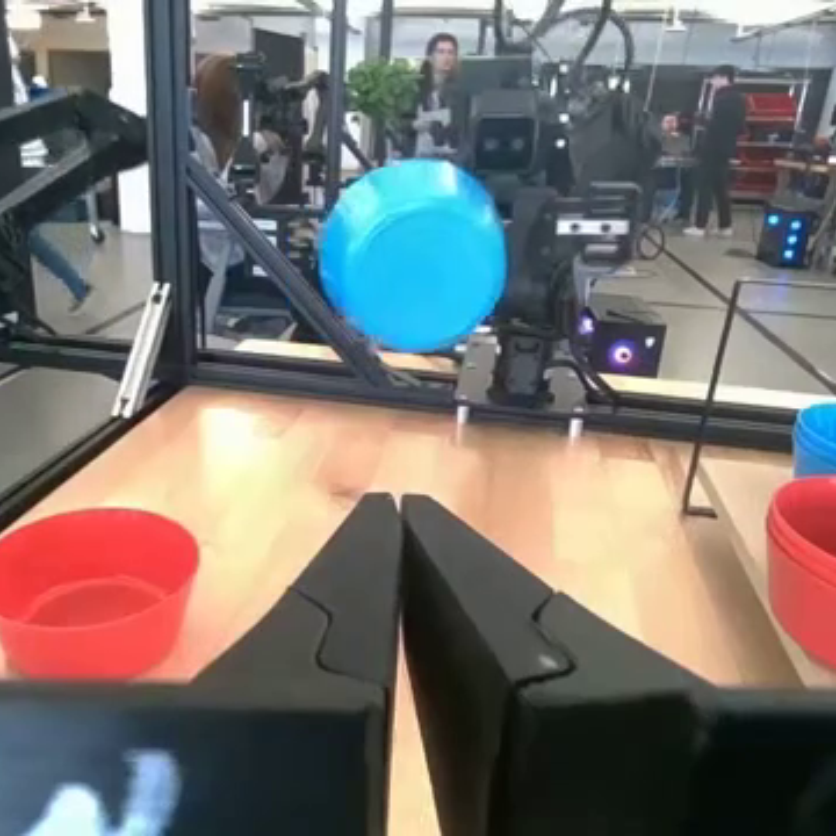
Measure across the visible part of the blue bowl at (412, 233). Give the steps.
Actual span: about 13.6 cm
Opposite edges: (413, 161), (413, 351)
Apparent span = 351 - 161 = 190 px
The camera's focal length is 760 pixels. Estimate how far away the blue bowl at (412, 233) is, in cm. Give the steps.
Depth = focal length * actual span / apparent span = 760 * 13.6 / 190 = 54.4 cm
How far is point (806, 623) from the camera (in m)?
0.346
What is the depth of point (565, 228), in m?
0.563
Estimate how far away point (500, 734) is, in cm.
6.4
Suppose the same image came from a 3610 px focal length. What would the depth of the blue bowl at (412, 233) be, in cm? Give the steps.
Depth = focal length * actual span / apparent span = 3610 * 13.6 / 190 = 258.4 cm
